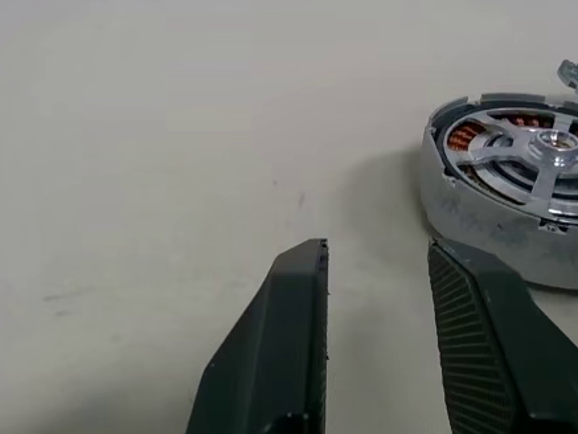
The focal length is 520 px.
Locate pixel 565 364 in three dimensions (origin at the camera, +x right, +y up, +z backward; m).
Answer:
(0.033, -0.018, -0.060)

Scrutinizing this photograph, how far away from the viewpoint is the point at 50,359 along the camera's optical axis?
13.9cm

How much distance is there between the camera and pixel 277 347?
2.60 inches

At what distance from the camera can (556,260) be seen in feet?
0.496

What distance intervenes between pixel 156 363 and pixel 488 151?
127 mm

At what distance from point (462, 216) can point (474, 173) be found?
0.017 metres

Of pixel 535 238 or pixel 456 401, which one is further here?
pixel 535 238

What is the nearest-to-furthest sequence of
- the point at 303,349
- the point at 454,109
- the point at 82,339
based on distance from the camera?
the point at 303,349 → the point at 82,339 → the point at 454,109

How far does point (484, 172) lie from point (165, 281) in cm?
10.8

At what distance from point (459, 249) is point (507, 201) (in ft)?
0.255

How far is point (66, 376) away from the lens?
135 mm

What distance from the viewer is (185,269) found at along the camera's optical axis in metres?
0.165

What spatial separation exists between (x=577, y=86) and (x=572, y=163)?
6.9 centimetres

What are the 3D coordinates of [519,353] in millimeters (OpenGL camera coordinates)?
(28, -17, -61)

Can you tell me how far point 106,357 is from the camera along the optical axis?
0.140m

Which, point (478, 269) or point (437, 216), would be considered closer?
point (478, 269)

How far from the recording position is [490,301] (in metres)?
0.070

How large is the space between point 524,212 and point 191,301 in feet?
0.333

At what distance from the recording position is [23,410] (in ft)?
0.418

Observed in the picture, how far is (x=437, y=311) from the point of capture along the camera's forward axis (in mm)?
92

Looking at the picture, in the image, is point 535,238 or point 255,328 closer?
point 255,328

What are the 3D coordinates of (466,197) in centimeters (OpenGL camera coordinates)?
(5.6, 0.6, -15.9)

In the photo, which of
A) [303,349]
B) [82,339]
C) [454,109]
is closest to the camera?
[303,349]
